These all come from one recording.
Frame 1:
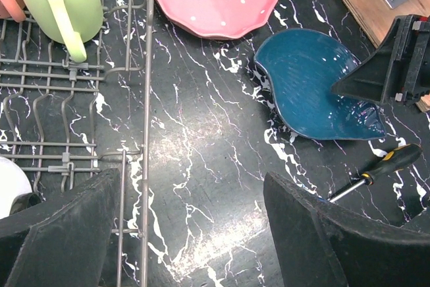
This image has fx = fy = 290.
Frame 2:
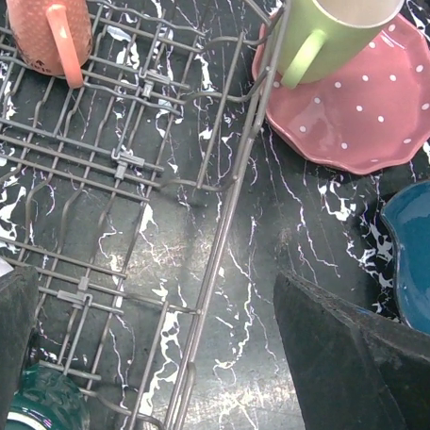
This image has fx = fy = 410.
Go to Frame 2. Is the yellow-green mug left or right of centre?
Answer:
right
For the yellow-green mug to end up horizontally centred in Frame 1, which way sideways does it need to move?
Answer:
right
